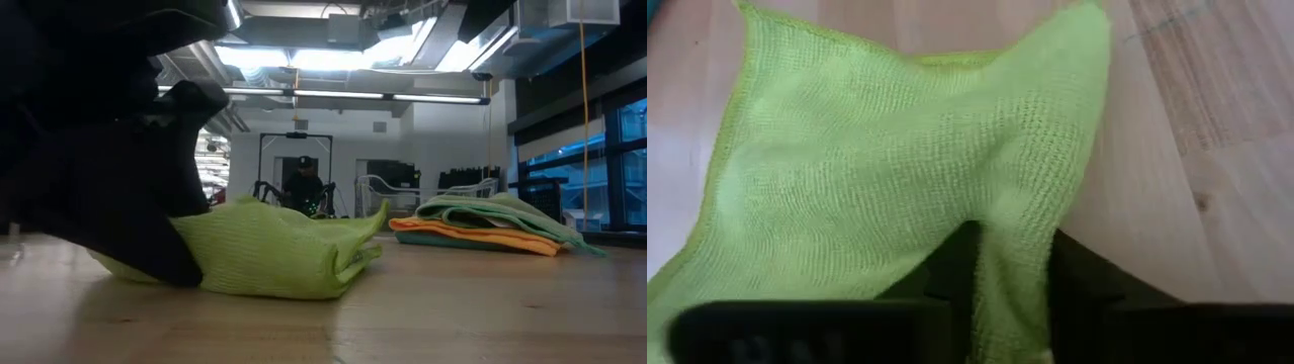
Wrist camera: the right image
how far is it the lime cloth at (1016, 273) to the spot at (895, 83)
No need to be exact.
Approximately 85 mm.

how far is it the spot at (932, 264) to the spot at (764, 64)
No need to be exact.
Approximately 141 mm.

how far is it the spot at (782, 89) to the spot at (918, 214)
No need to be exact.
Approximately 93 mm.

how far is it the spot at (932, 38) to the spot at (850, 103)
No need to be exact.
Approximately 43 mm.

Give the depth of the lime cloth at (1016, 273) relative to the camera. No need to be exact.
Approximately 96 mm.

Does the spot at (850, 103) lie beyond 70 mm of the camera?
Yes.

